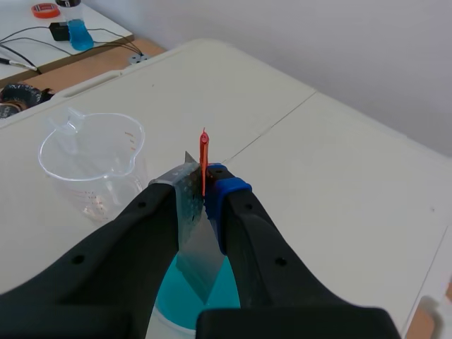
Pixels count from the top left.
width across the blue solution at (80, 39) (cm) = 5.8
